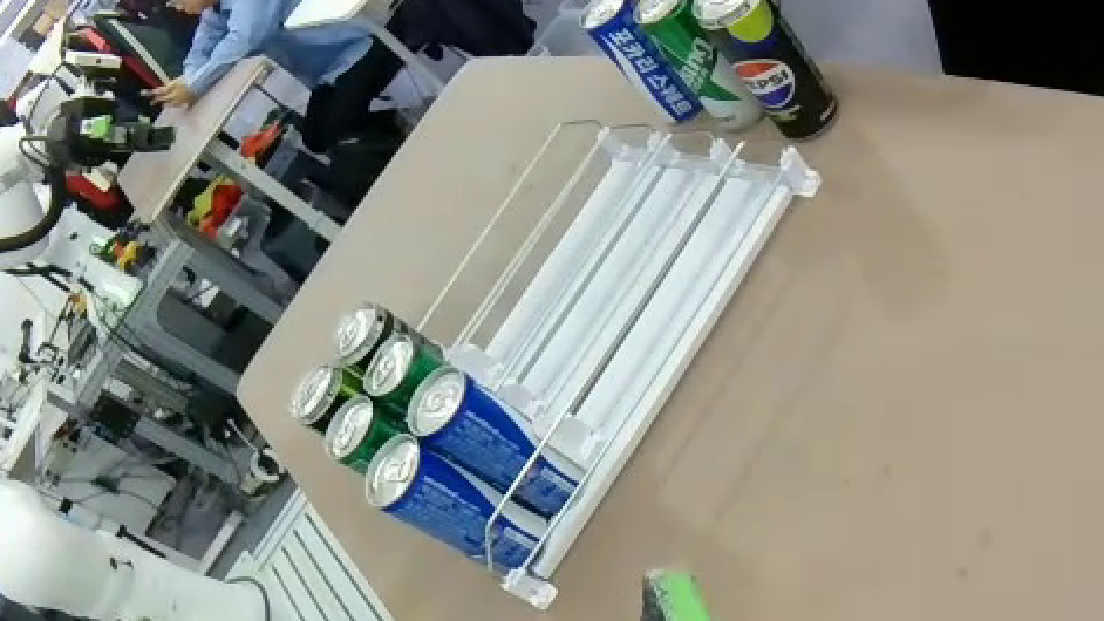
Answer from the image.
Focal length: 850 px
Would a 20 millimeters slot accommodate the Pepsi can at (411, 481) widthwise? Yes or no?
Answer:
No.
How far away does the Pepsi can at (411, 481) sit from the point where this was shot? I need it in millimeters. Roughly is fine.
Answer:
Roughly 527 millimeters.
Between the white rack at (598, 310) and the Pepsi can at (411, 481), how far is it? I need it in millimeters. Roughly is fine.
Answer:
Roughly 251 millimeters.
